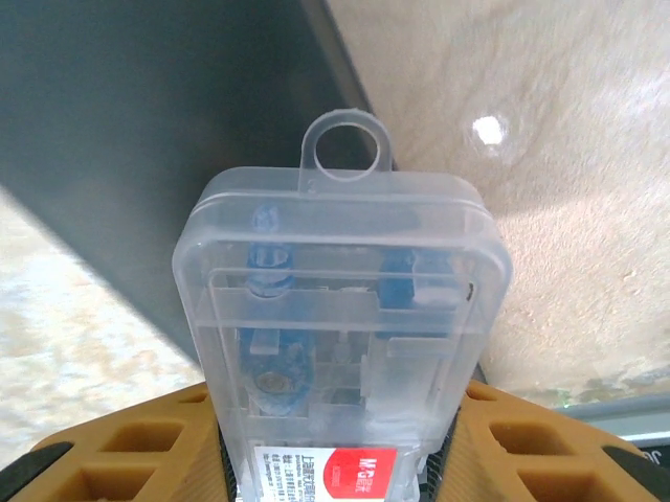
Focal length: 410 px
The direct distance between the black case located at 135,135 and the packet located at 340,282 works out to 2 inches.
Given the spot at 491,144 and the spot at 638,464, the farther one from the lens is the spot at 491,144.
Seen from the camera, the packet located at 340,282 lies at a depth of 2 inches.
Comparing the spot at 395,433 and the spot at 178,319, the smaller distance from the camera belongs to the spot at 395,433.
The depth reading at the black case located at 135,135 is 3 inches.
